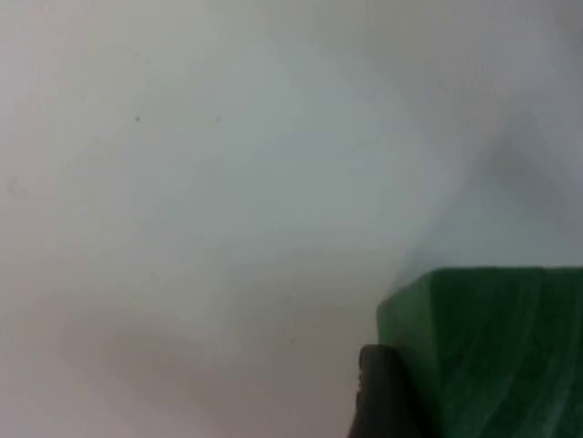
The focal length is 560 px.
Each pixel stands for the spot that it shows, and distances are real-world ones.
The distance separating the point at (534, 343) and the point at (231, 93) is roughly 10.3 centimeters.
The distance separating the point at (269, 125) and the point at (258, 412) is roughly 7.4 centimeters.
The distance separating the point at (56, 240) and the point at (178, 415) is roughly 5.3 centimeters.
